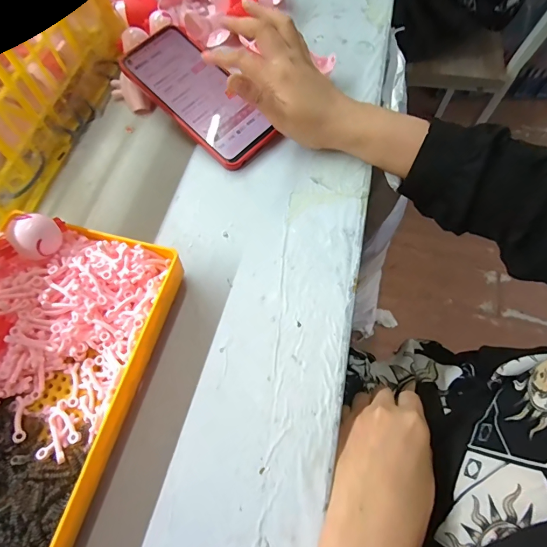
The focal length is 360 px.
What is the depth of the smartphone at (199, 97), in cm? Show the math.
Opposite edges: (140, 42), (257, 152)
Actual size across the view ≈ 16.2 cm
Size in pixels = √((257 - 140)² + (152 - 42)²) = 161 px
Distance = focal length × actual size / size in pixels = 360 × 16.2 / 161 = 36.2 cm
